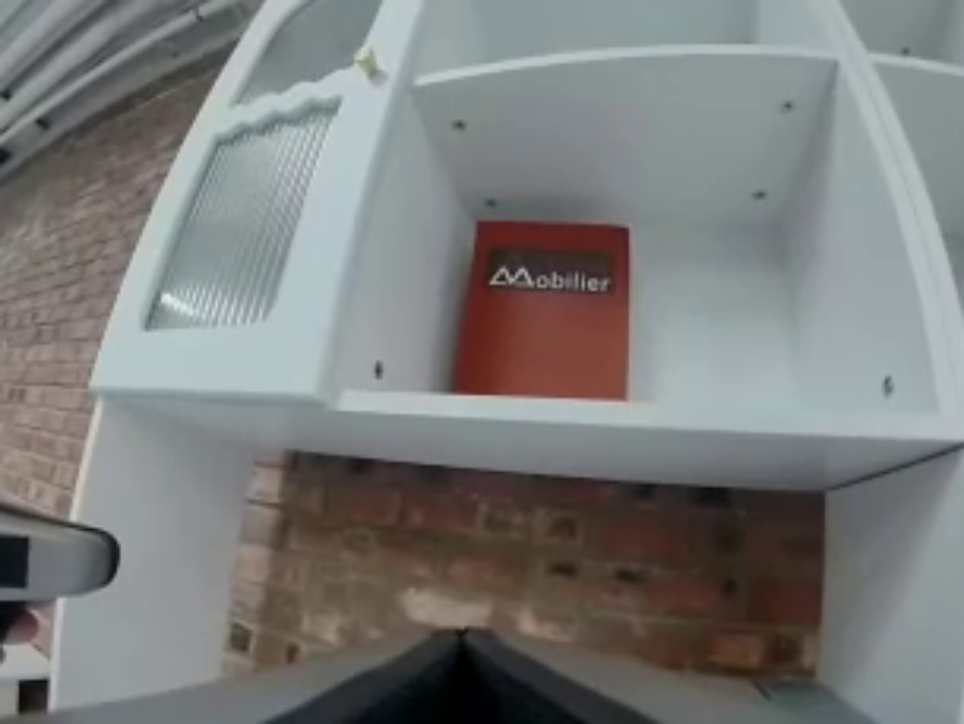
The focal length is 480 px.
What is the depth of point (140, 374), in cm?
38.8
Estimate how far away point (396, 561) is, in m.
0.605
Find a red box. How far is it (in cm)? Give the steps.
Pixel: (548, 308)
Opposite edges: (462, 306), (626, 313)
Size in pixels = √((626 − 462)² + (313 − 306)²) = 164 px
Physical size ≈ 17.0 cm
Distance from the camera = focal length × physical size / size in pixels = 480 × 17.0 / 164 = 49.8 cm
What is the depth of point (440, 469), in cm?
62.2
